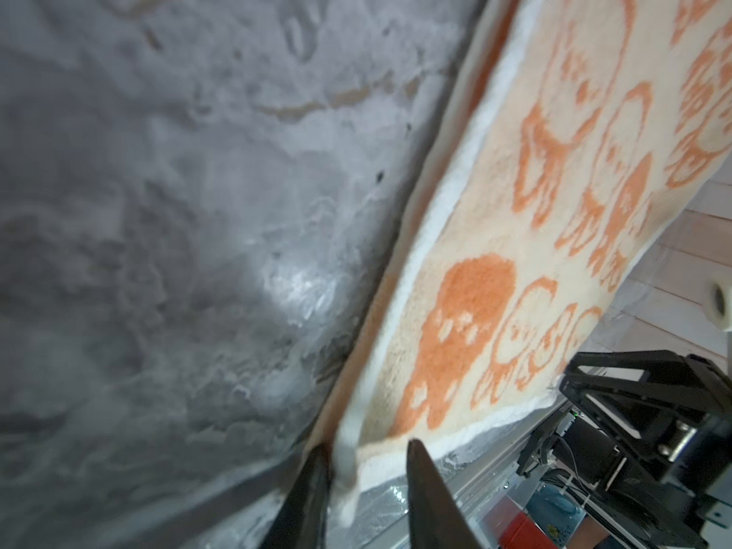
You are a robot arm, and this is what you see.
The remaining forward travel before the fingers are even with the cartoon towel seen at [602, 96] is 2.1 inches.
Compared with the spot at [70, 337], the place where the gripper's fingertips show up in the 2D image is lower.
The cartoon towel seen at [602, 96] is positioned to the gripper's right.
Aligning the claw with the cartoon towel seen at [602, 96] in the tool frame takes 3.1 inches right and 3.7 inches up.
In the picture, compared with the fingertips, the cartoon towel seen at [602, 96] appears higher.
